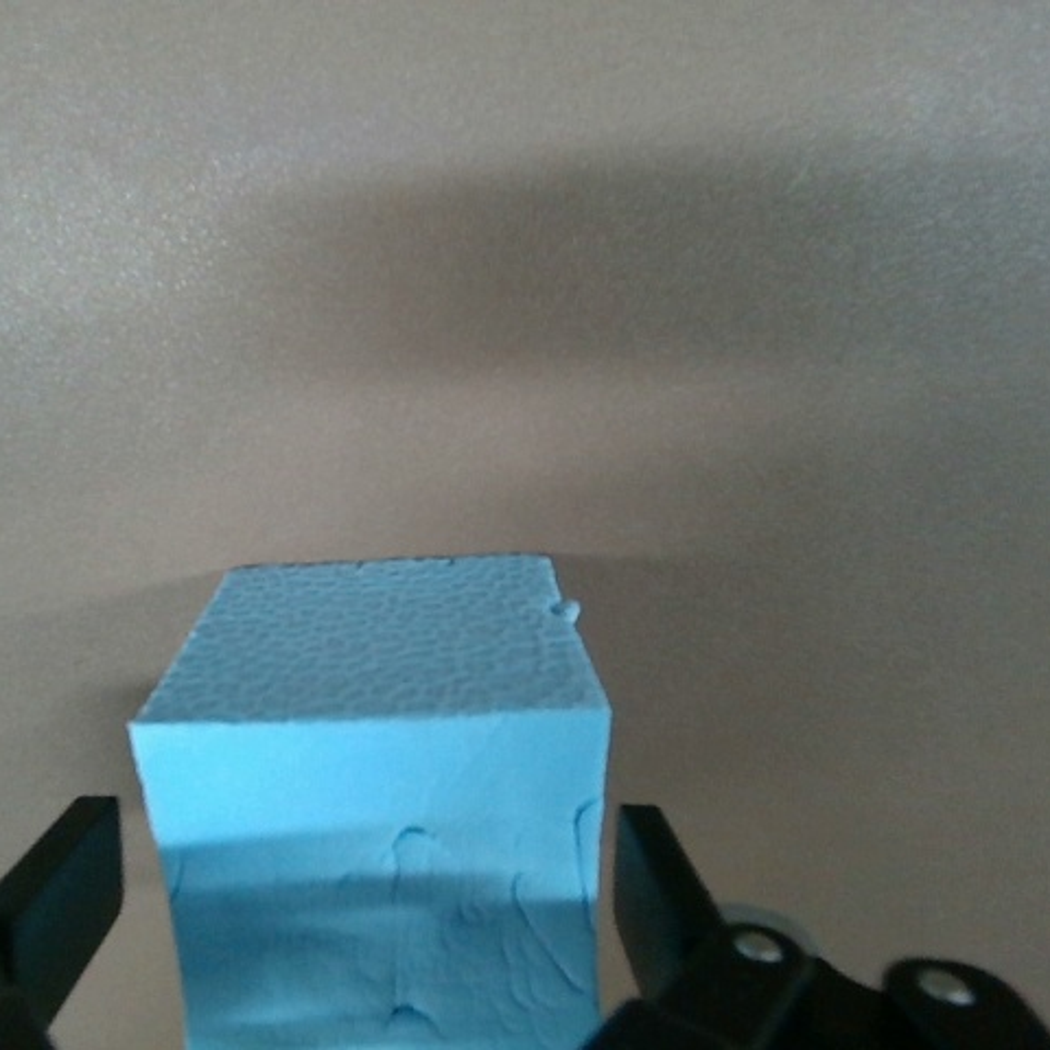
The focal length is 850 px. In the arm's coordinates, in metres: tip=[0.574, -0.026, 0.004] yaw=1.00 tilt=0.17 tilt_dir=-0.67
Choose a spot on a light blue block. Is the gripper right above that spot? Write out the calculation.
Light blue block: at (375, 738)
Spot straight below the gripper: (371, 836)
Error right in the picture ≈ 0.007 m
Error up in the picture ≈ 0.053 m
Picture right, in the arm's axes = (cos(yaw), sin(yaw)) = (cos(1.00), sin(1.00)) = (0.540, 0.841)
Picture up, in the arm's axes = (-sin(yaw), cos(yaw)) = (-0.841, 0.540)
Move = error right × picture right + error up × picture up = 0.007 × (0.540, 0.841) + 0.053 × (-0.841, 0.540) = (-0.041, 0.035) m
Goal = tip + move = (0.574, -0.026) + (-0.041, 0.035) = (0.533, 0.009) m
Length of the move = √((-0.041)² + 0.035²) = 0.054 m
Lined up (within 0.02 m)? 0.054 ≥ 0.02, so no
